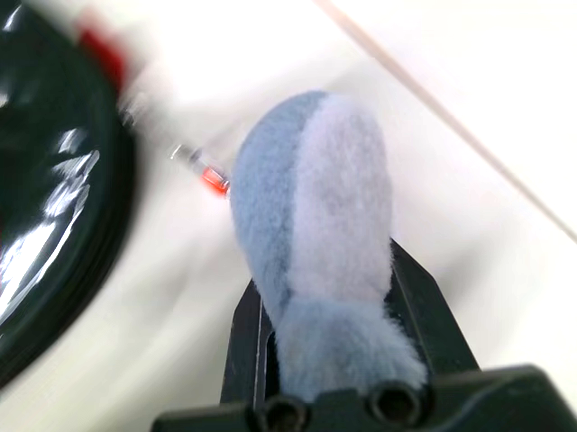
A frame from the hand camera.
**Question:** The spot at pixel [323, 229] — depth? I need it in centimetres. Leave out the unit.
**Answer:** 6.2

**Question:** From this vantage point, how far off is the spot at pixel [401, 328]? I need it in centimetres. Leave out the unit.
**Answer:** 6.0

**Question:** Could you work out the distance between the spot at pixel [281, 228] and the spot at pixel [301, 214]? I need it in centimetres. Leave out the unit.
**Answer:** 0.4

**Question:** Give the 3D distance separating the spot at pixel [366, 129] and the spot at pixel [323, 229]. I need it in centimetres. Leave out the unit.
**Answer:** 2.5

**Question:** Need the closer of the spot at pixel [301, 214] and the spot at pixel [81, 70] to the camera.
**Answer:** spot at pixel [301, 214]

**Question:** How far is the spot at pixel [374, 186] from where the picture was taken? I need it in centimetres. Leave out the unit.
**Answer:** 6.9

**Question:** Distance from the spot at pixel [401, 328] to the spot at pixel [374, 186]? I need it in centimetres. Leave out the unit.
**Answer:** 2.6

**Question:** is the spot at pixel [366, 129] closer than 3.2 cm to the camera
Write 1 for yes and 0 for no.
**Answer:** 0

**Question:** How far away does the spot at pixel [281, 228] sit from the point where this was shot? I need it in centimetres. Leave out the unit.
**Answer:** 6.2

